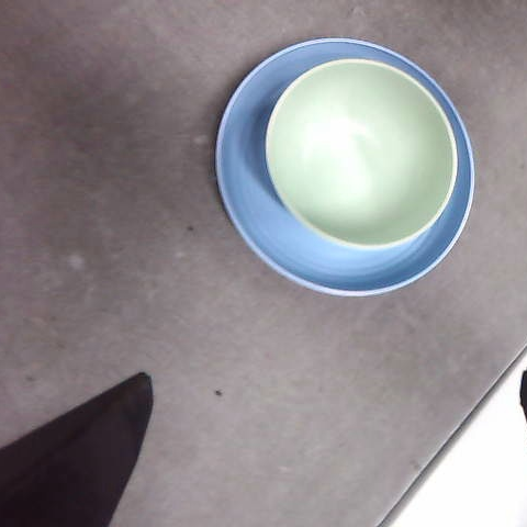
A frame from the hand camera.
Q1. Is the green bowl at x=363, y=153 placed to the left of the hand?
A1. No.

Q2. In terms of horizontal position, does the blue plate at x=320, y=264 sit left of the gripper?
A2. Yes.

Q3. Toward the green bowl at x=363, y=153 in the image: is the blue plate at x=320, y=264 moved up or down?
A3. Up.

